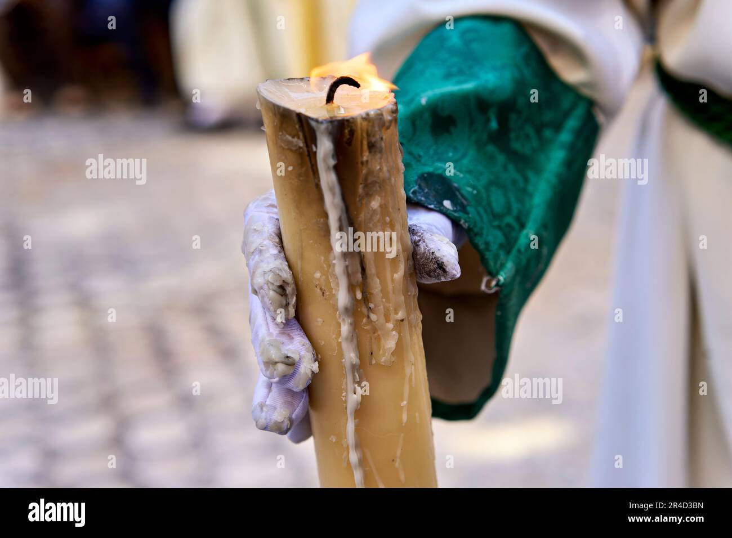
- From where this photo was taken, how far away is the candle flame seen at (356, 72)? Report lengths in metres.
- 0.585 metres
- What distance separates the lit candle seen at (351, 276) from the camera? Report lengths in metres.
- 0.548 metres
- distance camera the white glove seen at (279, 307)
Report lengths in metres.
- 0.546 metres
